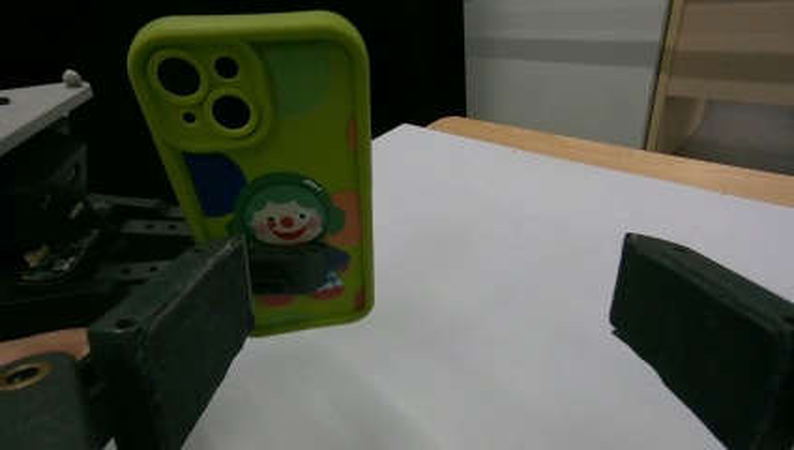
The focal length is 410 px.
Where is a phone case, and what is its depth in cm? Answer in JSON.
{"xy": [249, 81], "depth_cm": 12.8}
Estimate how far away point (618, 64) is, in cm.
129.9
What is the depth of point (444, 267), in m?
0.341
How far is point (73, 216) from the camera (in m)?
0.171
